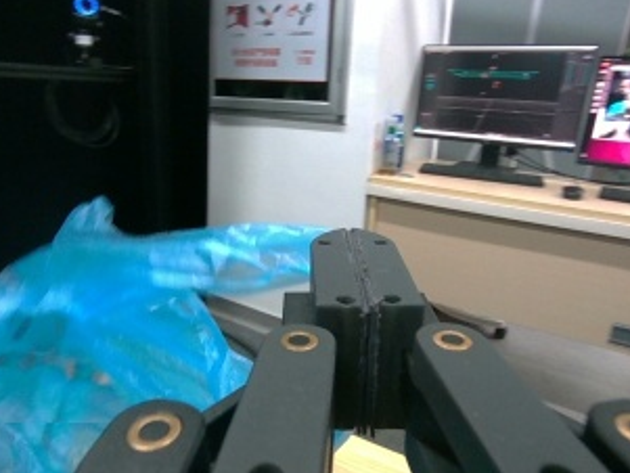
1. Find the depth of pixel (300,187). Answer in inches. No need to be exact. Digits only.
68
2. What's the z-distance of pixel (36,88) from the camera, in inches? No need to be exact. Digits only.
54
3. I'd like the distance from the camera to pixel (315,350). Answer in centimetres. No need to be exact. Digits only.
7
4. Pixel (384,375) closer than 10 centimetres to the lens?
yes
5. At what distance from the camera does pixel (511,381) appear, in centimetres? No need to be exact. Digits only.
6
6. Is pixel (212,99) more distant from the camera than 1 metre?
yes
